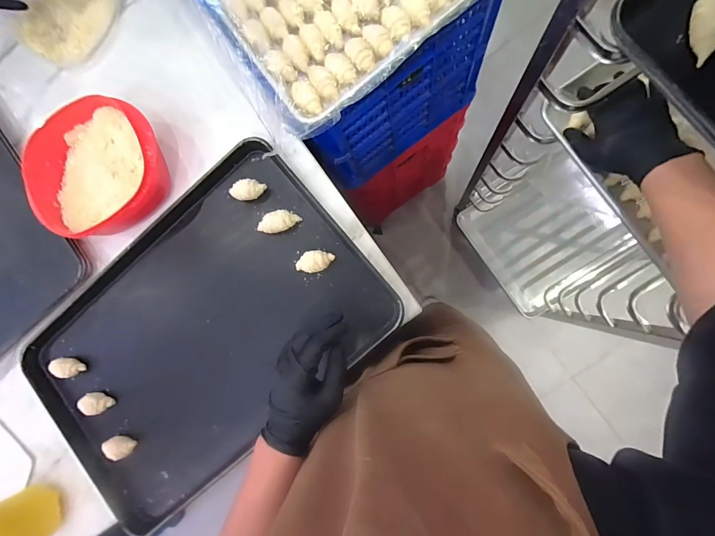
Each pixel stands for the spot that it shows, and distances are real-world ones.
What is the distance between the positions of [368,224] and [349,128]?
56.9 cm

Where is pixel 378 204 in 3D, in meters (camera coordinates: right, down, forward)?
(0.070, -0.212, 1.180)

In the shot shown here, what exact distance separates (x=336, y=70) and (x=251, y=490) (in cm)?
55.1

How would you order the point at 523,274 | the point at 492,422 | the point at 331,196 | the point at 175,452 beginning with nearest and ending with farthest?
1. the point at 492,422
2. the point at 331,196
3. the point at 175,452
4. the point at 523,274

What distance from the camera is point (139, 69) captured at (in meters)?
0.665

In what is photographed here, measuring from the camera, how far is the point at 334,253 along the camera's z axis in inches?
23.07

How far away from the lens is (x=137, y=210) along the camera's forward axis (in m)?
0.597

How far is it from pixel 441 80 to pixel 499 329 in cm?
107.2

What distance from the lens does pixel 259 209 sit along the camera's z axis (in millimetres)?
612

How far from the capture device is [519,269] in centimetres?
115.1

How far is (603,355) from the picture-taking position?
1292 mm

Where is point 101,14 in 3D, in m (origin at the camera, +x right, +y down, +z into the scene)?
(-0.475, -0.471, 0.661)

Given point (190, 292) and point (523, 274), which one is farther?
point (523, 274)

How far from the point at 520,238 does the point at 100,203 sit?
3.745ft

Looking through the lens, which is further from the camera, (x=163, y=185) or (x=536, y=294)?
(x=536, y=294)

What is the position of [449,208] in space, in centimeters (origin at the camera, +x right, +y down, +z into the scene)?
(38.4, -24.9, 147.7)

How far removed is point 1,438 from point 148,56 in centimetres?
82.1

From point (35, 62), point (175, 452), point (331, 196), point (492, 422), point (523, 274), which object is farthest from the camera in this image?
point (523, 274)

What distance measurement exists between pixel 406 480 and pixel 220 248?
1.715 feet

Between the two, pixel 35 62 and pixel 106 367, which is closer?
pixel 106 367

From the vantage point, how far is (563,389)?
54.83 inches

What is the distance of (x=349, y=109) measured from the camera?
59.4 centimetres

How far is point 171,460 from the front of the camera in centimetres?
65.1
